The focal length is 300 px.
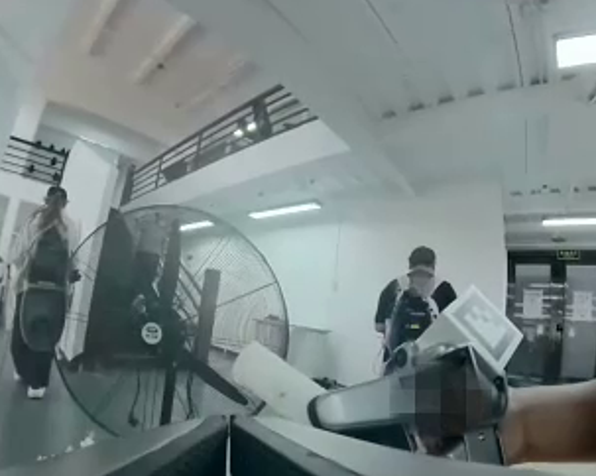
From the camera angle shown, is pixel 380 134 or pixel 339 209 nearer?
pixel 380 134

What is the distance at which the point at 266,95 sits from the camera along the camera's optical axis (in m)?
3.808

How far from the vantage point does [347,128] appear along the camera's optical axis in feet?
7.814

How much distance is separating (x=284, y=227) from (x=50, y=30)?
363.2 cm

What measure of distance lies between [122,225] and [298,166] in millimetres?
2477

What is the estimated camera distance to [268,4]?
155.0 cm

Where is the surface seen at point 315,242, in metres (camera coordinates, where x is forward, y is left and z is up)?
(3.903, -0.231, -0.062)

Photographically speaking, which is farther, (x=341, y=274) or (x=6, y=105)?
(x=341, y=274)

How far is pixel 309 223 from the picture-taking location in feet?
13.188

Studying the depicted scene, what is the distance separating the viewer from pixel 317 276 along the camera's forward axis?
12.379 feet

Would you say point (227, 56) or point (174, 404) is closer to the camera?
point (174, 404)

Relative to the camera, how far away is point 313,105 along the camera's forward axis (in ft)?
6.930

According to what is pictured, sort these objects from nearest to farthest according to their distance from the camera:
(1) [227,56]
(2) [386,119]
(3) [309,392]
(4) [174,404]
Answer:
1. (3) [309,392]
2. (4) [174,404]
3. (2) [386,119]
4. (1) [227,56]

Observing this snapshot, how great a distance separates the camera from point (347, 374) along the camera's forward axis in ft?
10.578

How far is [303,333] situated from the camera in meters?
3.374

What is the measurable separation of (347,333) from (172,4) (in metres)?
3.363

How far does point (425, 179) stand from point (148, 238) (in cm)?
323.4

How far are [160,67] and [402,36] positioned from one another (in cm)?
391.0

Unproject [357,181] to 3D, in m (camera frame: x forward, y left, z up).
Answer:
(3.685, -0.723, 0.680)

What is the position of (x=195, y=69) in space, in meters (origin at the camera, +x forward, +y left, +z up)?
(4.002, 1.418, 2.572)

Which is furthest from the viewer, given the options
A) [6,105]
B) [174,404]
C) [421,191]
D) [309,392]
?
[421,191]

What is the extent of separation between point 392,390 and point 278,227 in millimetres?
4082

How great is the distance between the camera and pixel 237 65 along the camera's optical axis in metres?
3.927
